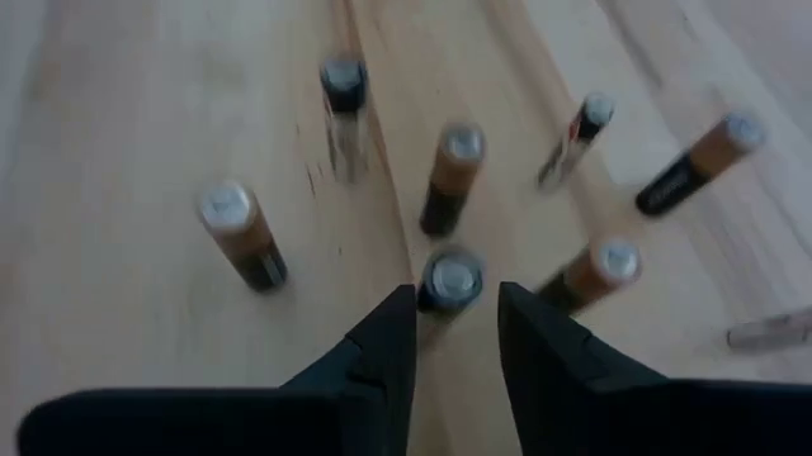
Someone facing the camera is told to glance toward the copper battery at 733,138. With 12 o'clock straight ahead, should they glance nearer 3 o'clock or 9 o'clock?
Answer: 9 o'clock
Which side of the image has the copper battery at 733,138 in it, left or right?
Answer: right
